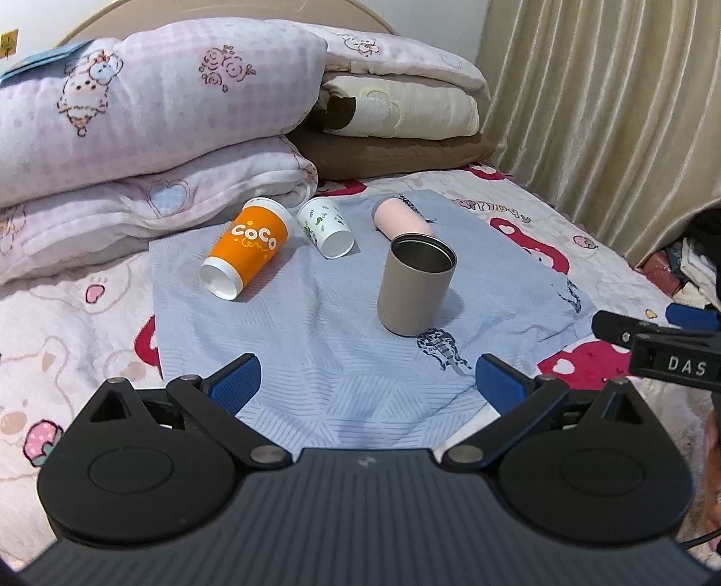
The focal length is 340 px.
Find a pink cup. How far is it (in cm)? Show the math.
Pixel: (400, 216)
Opposite edges: (387, 239), (414, 211)
Size in the image = sqrt((414 - 387)**2 + (239 - 211)**2) = 39 px
Actual size ~ 6.2 cm
Distance from the camera = focal length * actual size / size in the image = 340 * 6.2 / 39 = 54.1 cm
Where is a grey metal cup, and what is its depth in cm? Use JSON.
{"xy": [417, 284], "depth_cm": 34.5}
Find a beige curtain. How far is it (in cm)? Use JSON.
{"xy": [608, 112], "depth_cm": 80.1}
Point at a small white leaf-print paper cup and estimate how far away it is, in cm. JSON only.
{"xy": [325, 226], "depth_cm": 47.0}
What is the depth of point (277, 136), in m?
0.557
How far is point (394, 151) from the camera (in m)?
0.781
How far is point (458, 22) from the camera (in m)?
1.087
